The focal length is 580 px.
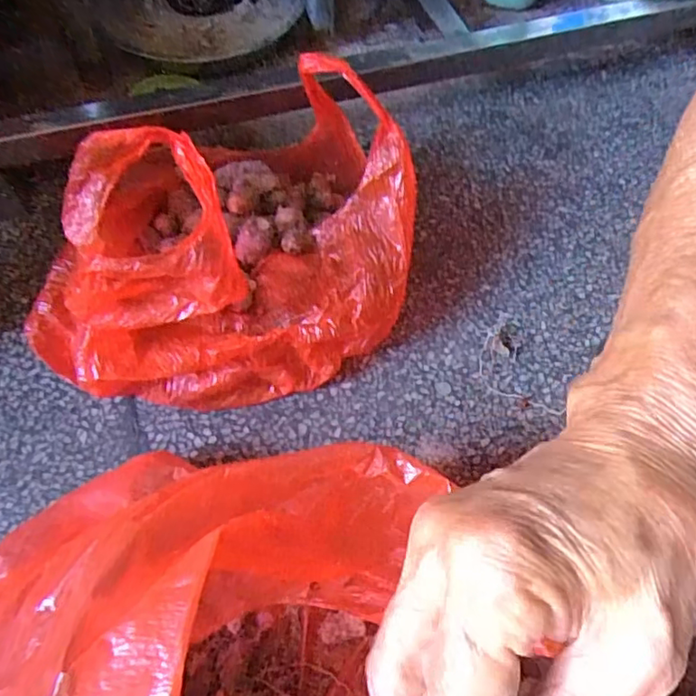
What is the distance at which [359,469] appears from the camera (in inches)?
11.10

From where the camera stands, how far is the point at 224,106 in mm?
453

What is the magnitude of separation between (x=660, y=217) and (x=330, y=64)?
8.23 inches

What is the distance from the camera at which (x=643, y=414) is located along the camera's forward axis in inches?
6.98

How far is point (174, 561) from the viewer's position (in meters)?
0.220

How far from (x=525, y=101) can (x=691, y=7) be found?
0.162 m

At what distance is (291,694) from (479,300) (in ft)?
0.950

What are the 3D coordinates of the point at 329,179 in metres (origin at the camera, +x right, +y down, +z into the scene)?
(-0.015, -0.135, 0.466)

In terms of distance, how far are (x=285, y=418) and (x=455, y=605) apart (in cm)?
25.4

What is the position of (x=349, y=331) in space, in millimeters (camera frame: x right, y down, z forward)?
(1, -11, 374)

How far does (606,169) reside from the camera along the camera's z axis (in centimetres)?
51.7

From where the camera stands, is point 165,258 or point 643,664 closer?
point 643,664

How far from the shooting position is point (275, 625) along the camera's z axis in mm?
329

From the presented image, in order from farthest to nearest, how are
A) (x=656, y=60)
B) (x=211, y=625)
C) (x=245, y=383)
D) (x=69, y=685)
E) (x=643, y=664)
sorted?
(x=656, y=60) > (x=245, y=383) > (x=211, y=625) > (x=69, y=685) > (x=643, y=664)

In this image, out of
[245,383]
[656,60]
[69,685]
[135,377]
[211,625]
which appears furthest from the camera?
[656,60]

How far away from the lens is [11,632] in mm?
233

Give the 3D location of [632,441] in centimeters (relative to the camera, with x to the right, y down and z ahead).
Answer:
(8.3, 2.7, 17.0)

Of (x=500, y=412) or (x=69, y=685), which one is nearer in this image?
(x=69, y=685)

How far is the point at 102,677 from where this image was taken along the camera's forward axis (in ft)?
0.616

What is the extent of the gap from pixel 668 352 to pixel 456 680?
0.119 meters

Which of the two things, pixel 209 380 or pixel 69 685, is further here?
pixel 209 380

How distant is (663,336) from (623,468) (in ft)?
0.178

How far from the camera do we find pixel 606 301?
0.449 metres
